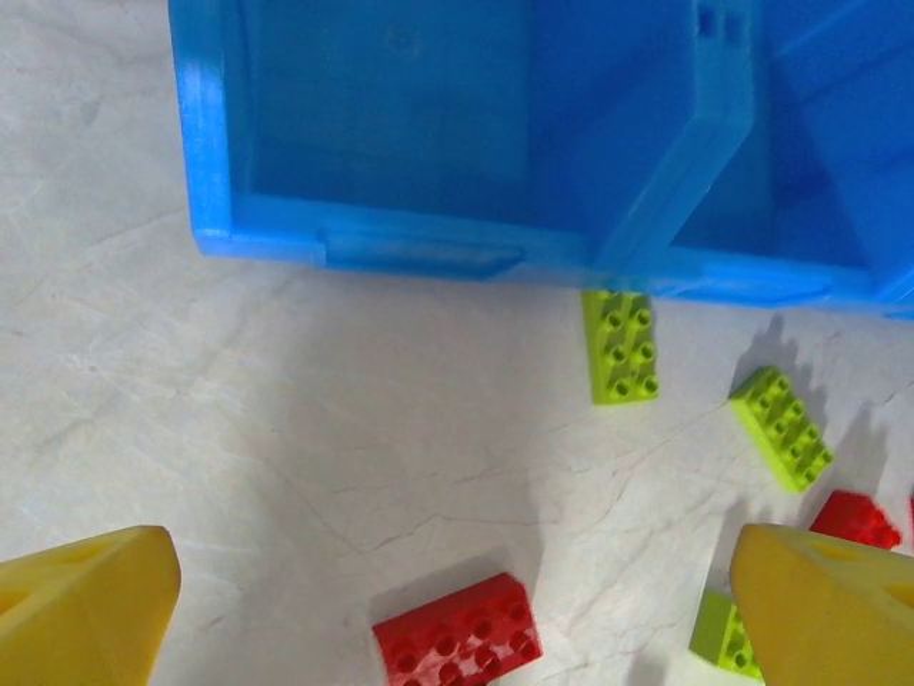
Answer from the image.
1. If you cut the photo vertically between the red brick at (457, 633) and the green brick at (621, 346), would the green brick at (621, 346) be on the left-hand piece?
no
2. Which side of the green brick at (621, 346), right or left in the camera view, faces away from the red brick at (457, 633)?
right
3. Which of the red brick at (457, 633) or the green brick at (621, 346) leaves more empty space between itself and the bottom of the image?
the green brick
